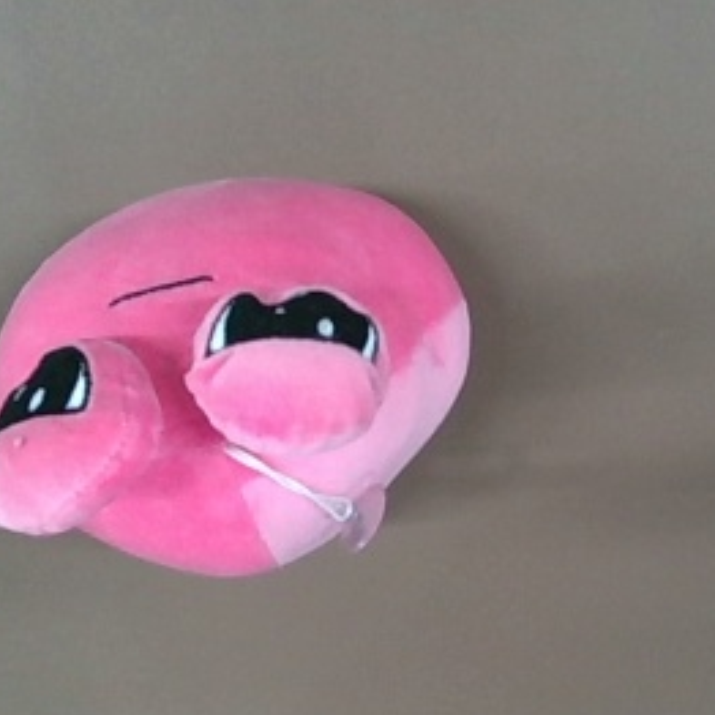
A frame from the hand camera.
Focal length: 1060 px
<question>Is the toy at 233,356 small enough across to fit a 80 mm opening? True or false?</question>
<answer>False.</answer>
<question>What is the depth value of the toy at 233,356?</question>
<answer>About 288 mm.</answer>
